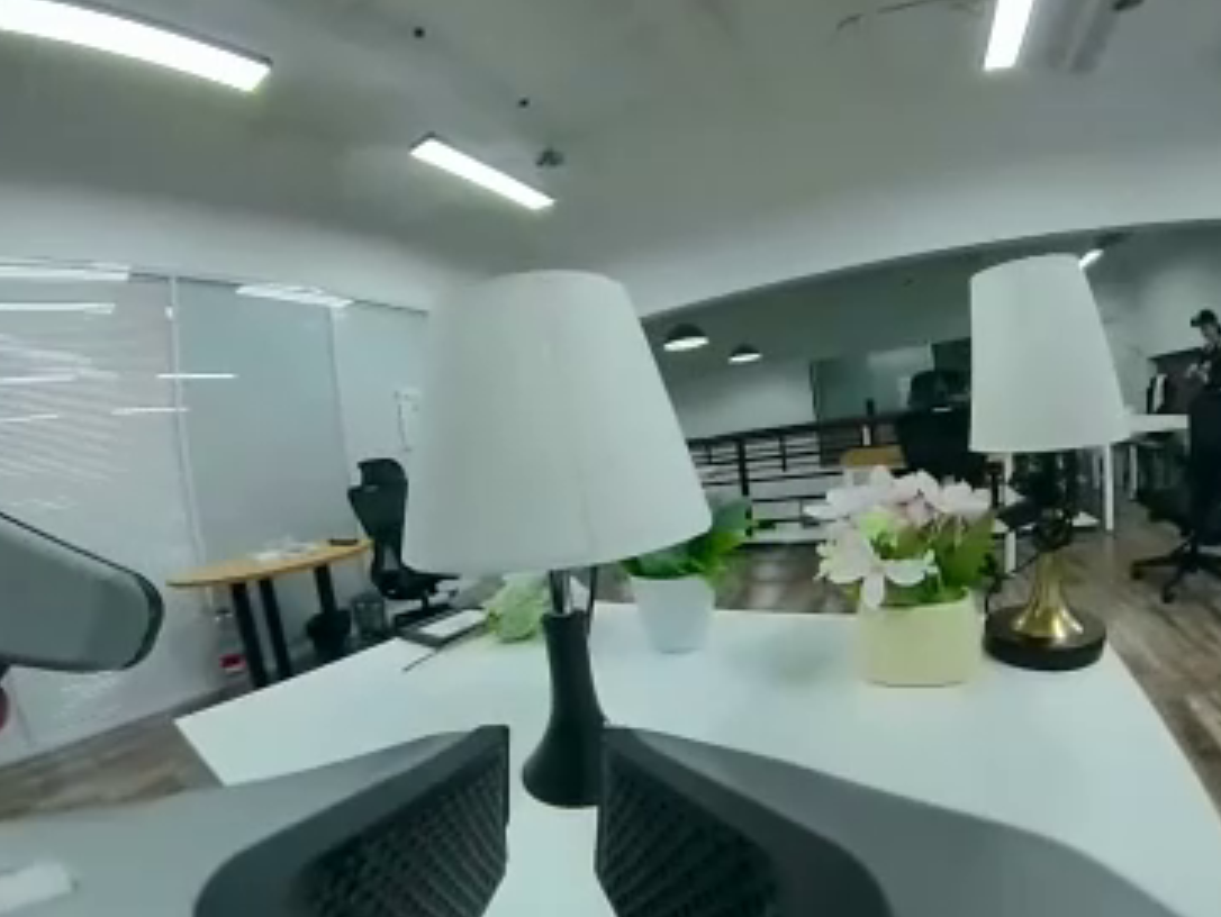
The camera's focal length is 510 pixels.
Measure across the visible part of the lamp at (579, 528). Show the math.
Real size ≈ 14.6 cm
Edge pixels: (462, 572), (699, 484)
Size in pixels = √((699 - 462)² + (572 - 484)²) = 253 px
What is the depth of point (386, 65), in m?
2.52
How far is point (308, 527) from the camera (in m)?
2.92
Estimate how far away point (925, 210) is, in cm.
278.5
